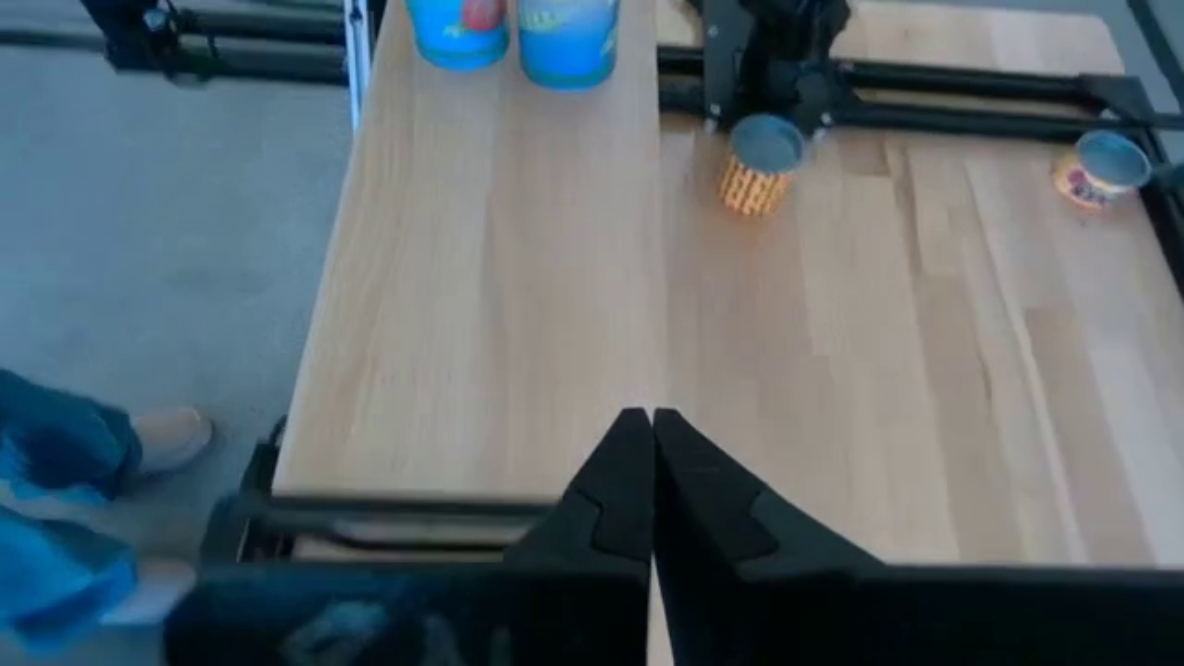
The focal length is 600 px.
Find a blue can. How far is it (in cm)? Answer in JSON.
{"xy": [565, 26], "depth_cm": 36.7}
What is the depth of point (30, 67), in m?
1.639
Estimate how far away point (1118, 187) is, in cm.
53.9
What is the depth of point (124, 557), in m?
0.985
